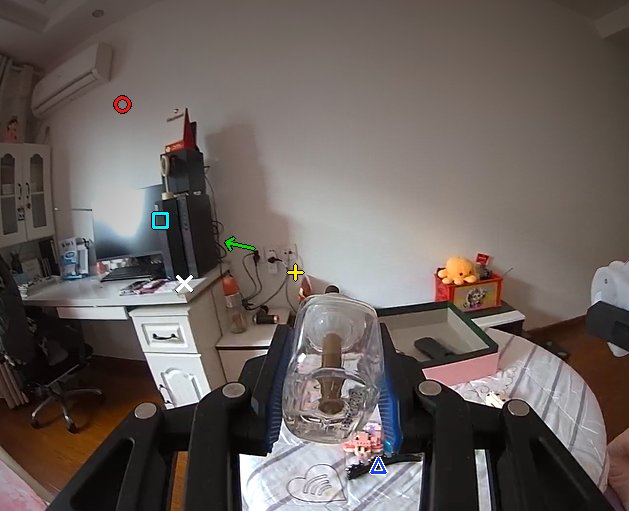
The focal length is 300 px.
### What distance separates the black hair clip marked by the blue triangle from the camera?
28.4 cm

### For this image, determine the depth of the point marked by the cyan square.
117.3 cm

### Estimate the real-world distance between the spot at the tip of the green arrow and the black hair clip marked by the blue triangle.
140.1 cm

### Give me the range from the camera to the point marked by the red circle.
142.4 cm

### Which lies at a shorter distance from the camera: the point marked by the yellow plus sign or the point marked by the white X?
The point marked by the white X

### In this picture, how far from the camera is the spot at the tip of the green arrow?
153.7 cm

